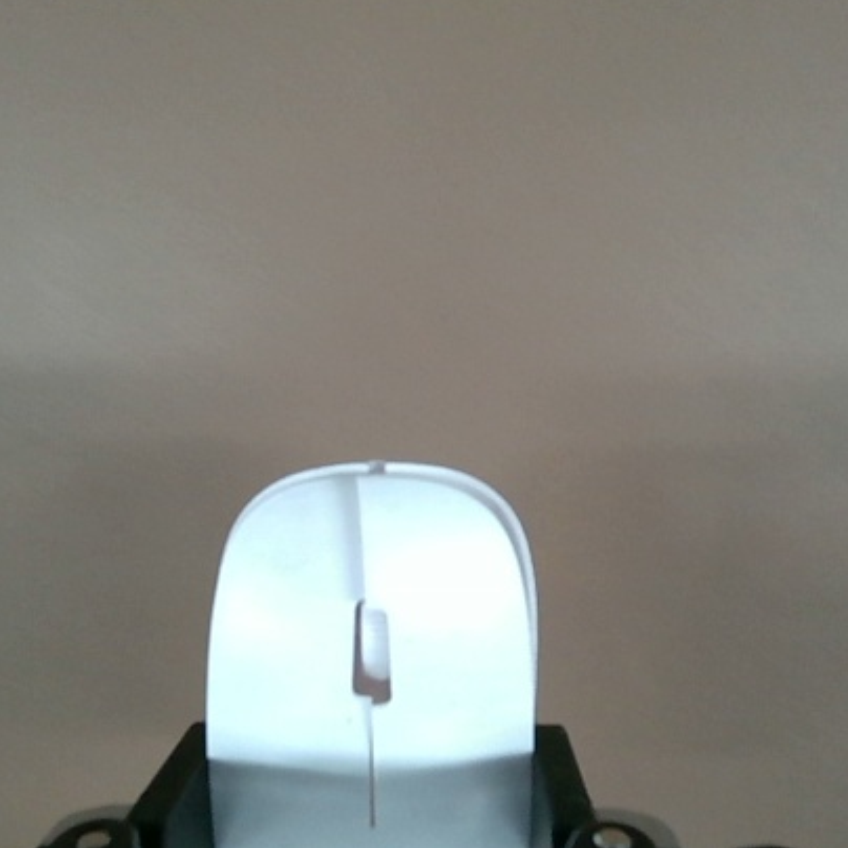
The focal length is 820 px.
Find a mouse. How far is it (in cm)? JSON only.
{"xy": [370, 674], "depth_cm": 14.0}
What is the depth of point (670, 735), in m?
0.31
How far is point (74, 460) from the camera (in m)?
0.30
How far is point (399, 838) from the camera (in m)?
0.14
